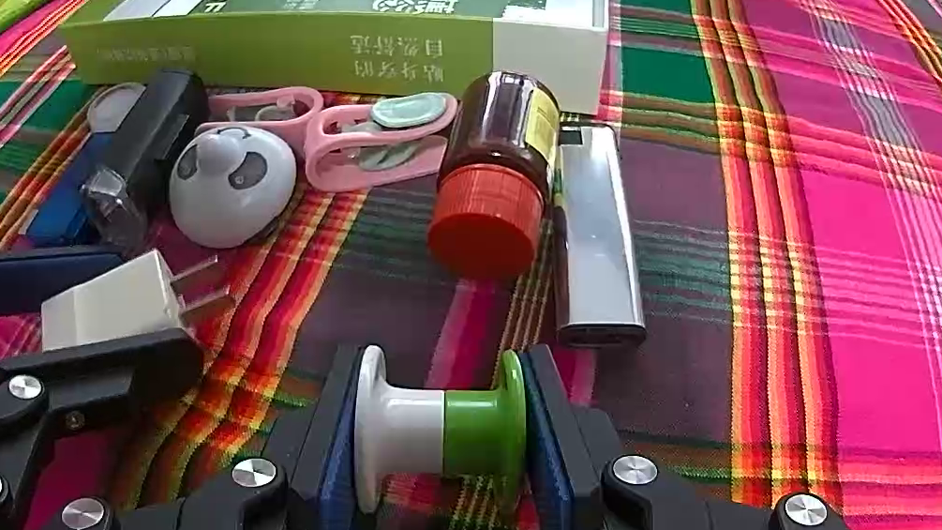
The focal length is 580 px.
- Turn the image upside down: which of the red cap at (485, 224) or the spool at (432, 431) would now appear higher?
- the spool
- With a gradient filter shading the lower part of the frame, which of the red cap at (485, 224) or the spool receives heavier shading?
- the spool
